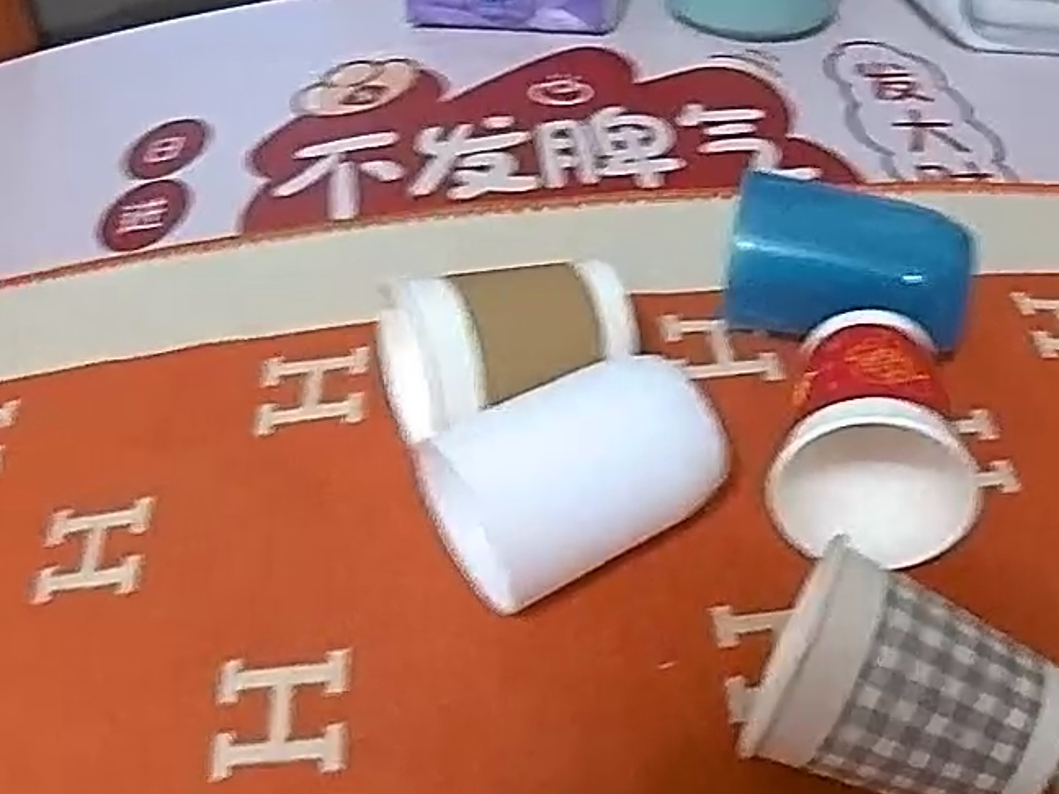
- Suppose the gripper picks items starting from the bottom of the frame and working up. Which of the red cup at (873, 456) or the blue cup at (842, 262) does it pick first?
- The red cup.
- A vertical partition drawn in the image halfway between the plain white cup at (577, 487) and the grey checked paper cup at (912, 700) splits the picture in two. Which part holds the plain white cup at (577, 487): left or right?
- Left.
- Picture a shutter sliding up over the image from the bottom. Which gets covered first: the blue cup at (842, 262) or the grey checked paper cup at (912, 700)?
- The grey checked paper cup.
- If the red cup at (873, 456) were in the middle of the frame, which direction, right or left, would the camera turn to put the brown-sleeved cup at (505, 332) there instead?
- Left.
